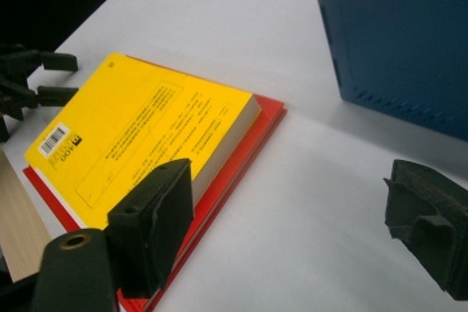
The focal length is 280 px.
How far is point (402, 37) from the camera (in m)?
0.127
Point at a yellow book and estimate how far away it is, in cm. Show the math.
Position in the image: (147, 115)
Opposite edges: (76, 217), (197, 78)
Apparent size = √((197 - 76)² + (217 - 78)²) = 184 px
Actual size ≈ 14.3 cm
Distance = focal length × actual size / apparent size = 280 × 14.3 / 184 = 21.8 cm
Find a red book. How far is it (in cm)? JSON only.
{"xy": [251, 144], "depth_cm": 20.4}
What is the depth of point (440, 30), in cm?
11.4
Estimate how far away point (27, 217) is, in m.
0.315
